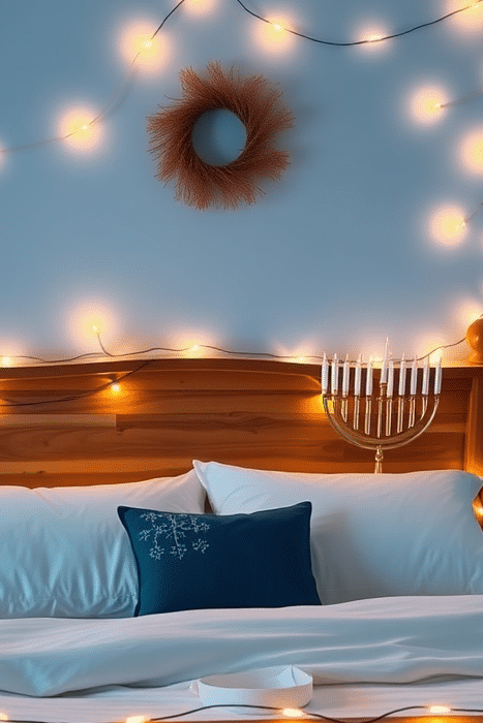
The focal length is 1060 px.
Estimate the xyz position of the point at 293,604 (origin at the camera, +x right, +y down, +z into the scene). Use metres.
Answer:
(0.11, 0.54, 2.30)

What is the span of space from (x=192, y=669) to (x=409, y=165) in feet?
5.63

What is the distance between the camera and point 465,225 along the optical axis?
122 inches

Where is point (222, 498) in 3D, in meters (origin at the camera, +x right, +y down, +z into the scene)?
(-0.05, 0.36, 2.72)

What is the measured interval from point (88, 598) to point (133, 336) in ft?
2.78

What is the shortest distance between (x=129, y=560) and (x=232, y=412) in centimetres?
64

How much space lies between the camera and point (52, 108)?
2.92 m

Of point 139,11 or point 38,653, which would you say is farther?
point 139,11

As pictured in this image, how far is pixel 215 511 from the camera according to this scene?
2.75 m

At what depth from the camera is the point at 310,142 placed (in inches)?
119

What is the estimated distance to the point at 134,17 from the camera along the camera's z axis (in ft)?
9.63

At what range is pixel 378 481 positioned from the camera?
273cm

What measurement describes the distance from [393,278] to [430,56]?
24.3 inches

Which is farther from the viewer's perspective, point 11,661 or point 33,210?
point 33,210

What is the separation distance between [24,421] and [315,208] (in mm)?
1008

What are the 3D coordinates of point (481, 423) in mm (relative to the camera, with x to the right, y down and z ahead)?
(679, 180, 3018)

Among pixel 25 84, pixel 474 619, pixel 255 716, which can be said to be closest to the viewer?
pixel 255 716

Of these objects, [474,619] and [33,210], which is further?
[33,210]

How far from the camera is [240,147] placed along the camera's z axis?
118 inches

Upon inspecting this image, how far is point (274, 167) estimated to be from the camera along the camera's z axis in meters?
2.98

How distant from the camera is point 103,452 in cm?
288

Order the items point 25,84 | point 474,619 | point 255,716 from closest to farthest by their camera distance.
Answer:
point 255,716, point 474,619, point 25,84

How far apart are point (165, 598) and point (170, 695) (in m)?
0.47
